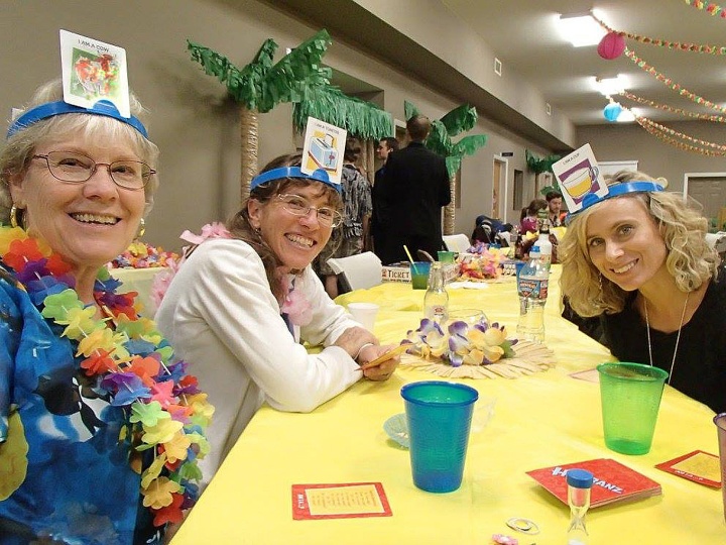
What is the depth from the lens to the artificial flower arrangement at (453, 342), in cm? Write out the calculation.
Edges: (403, 340), (517, 342)
Physical size parallel to the image plane ≈ 29.5 cm
Size in pixels = sqrt((517 - 403)^2 + (342 - 340)^2) = 114 px
Focal length ≈ 560 px
Depth = focal length * physical size / size in pixels = 560 * 29.5 / 114 = 144.9 cm
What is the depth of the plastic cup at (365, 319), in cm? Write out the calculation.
Edges: (347, 307), (378, 307)
Physical size parallel to the image plane ≈ 9.5 cm
Size in pixels = 378 - 347 = 31 px
Depth = focal length * physical size / size in pixels = 560 * 9.5 / 31 = 171.6 cm
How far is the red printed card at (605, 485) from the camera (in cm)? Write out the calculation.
Edges: (526, 472), (661, 491)
Physical size parallel to the image plane ≈ 19.3 cm
Size in pixels = sqrt((661 - 526)^2 + (491 - 472)^2) = 136 px
Depth = focal length * physical size / size in pixels = 560 * 19.3 / 136 = 79.5 cm
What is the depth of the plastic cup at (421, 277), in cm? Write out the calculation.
Edges: (419, 261), (419, 289)
Physical size parallel to the image plane ≈ 13.7 cm
Size in pixels = 289 - 261 = 28 px
Depth = focal length * physical size / size in pixels = 560 * 13.7 / 28 = 274.0 cm
